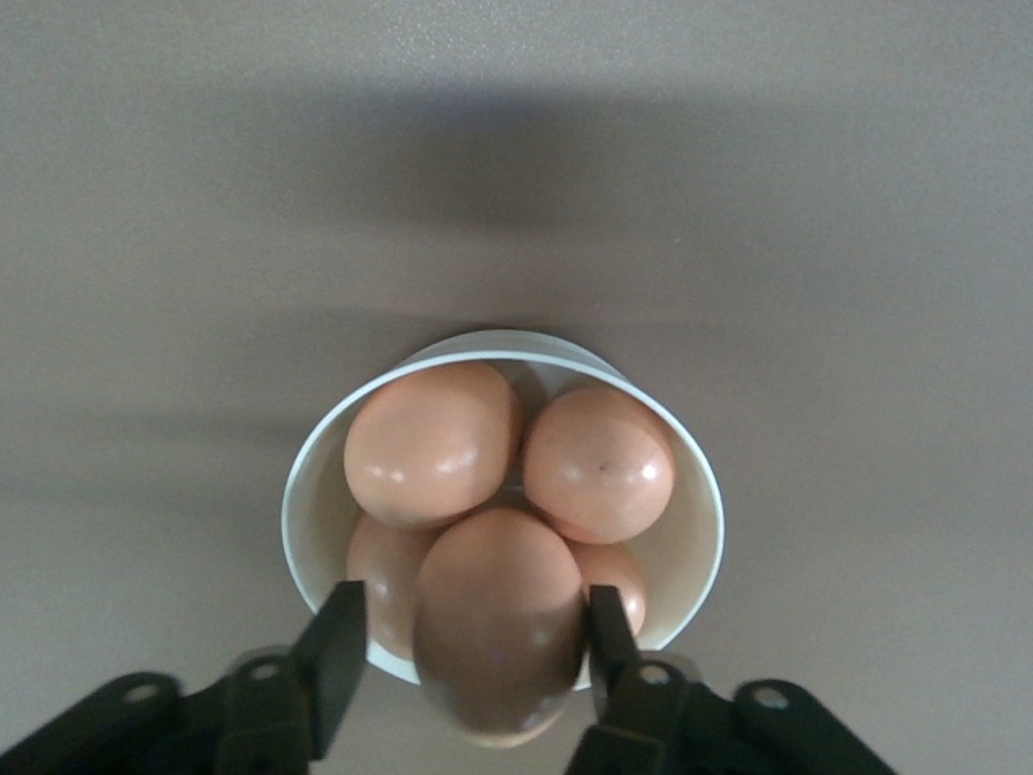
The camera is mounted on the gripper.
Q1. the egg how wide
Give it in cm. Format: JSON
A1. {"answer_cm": 3.8}

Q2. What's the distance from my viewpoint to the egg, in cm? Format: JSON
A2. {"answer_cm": 13.5}

